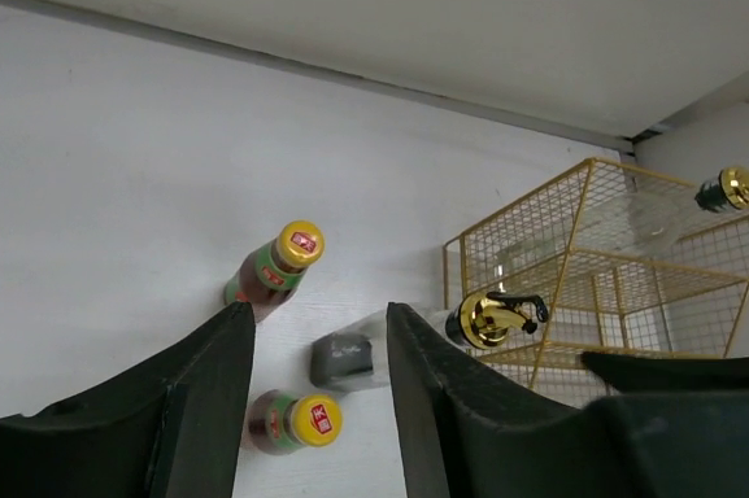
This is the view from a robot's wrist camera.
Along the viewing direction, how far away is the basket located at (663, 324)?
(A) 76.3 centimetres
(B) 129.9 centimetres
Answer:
(A) 76.3 centimetres
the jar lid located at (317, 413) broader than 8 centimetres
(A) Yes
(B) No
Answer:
(B) No
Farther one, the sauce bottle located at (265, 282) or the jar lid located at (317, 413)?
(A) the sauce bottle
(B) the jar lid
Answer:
(A) the sauce bottle
